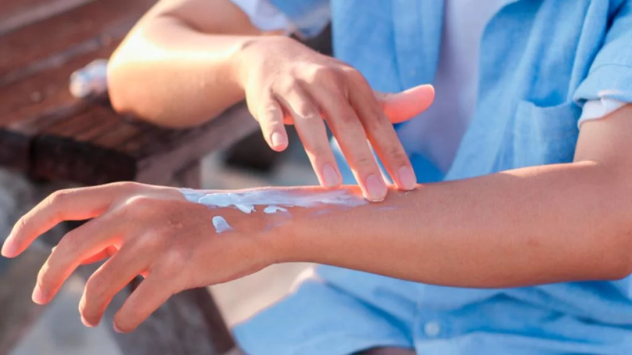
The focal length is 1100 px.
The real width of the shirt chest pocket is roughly 0.1 metres.
